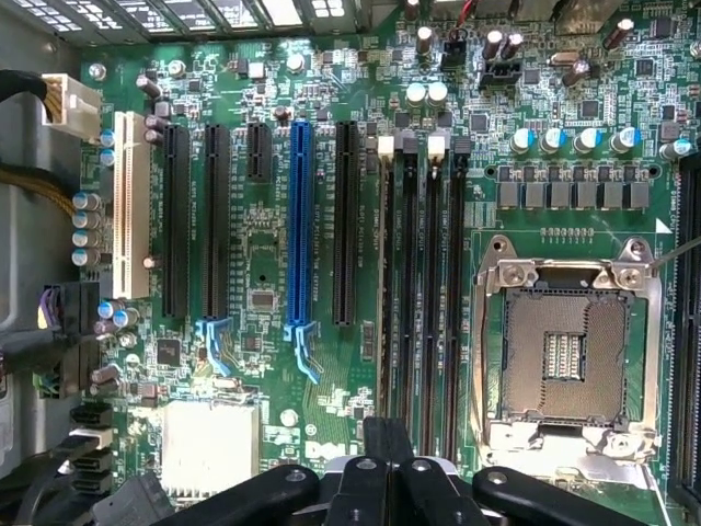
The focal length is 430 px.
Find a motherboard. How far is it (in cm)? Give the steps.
Location: (412, 219)
Opposite edges: (78, 239), (674, 262)
Size in the image = √((674 - 78)² + (262 - 239)²) = 596 px
True size ≈ 26.9 cm
Distance = focal length · true size / size in the image = 430 · 26.9 / 596 = 19.4 cm
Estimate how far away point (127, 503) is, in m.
0.161
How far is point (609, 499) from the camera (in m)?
0.185
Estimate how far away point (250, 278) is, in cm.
20.5
